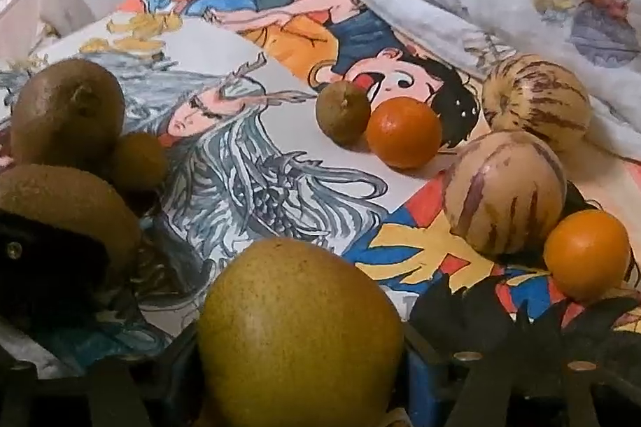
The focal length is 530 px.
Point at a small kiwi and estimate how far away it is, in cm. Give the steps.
Position in the image: (342, 109)
Edges: (317, 95), (365, 127)
Size in pixels = √((365 − 317)² + (127 − 95)²) = 58 px
Actual size ≈ 2.8 cm
Depth = focal length × actual size / size in pixels = 530 × 2.8 / 58 = 25.6 cm
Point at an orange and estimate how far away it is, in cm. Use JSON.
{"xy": [587, 255], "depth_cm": 17.2}
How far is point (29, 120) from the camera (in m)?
0.20
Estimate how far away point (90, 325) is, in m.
0.18
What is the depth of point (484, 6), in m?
0.27
